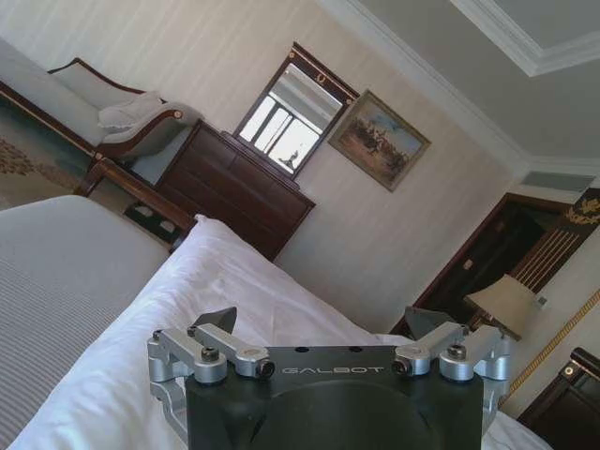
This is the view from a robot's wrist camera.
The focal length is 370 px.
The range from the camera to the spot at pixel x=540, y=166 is 3.494 m.
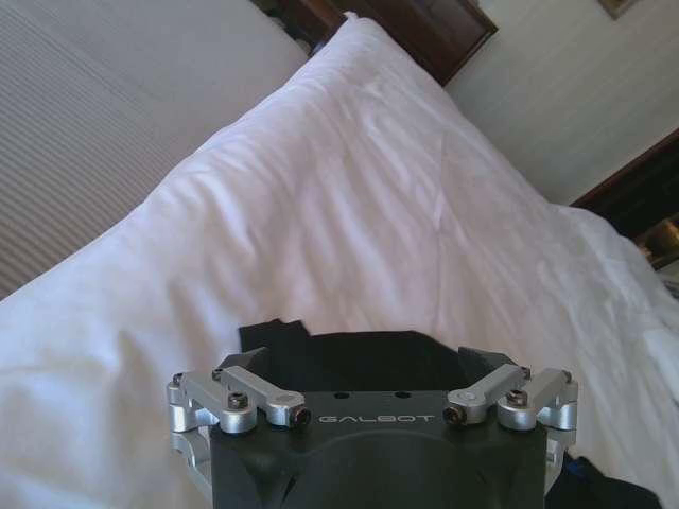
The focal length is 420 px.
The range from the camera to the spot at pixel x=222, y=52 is 0.949 m.
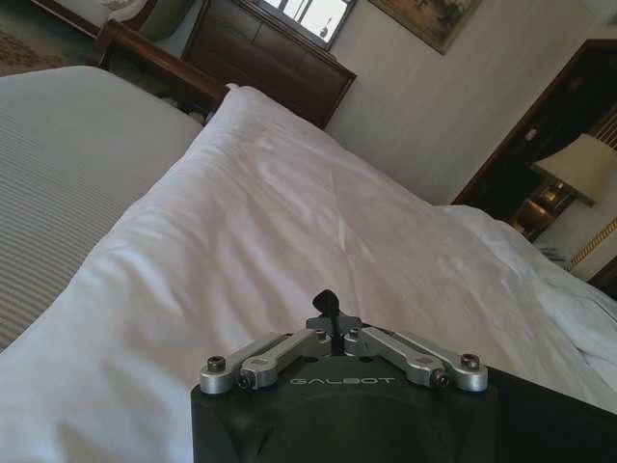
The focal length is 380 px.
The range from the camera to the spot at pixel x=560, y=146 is 3.319 m.
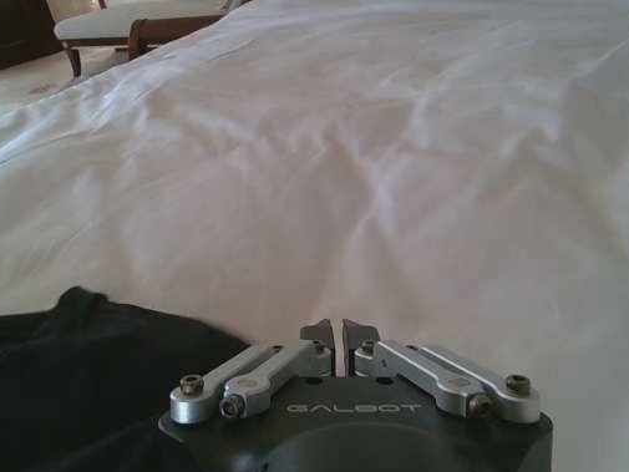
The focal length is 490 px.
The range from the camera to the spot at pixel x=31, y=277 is 0.362 m.
